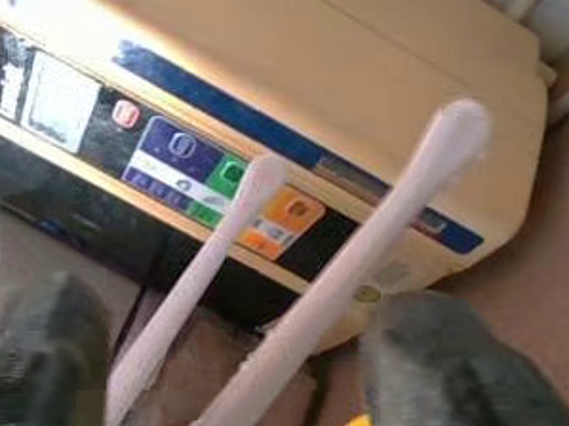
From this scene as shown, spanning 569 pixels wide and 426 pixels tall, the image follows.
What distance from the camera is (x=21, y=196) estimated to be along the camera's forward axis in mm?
513

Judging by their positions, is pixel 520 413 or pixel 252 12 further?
pixel 252 12

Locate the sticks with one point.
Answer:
(339,301)

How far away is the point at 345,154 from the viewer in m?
0.37

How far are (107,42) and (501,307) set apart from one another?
0.756ft

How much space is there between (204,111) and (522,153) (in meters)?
0.15

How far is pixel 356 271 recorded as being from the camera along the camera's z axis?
14.2cm

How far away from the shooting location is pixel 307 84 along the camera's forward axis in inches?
14.24

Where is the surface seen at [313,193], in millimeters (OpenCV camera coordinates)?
(13, -10, 390)

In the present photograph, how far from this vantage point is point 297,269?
0.45 m

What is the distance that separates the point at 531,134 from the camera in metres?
0.40

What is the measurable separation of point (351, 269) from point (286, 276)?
322 millimetres

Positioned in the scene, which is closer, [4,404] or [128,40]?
[4,404]

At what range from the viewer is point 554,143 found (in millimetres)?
438

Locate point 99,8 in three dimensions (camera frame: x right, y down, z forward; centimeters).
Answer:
(-8.2, -9.0, 34.0)

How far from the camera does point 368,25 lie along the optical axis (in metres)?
0.39

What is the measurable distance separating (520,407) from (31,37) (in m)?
0.34

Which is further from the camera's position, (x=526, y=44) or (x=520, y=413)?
(x=526, y=44)
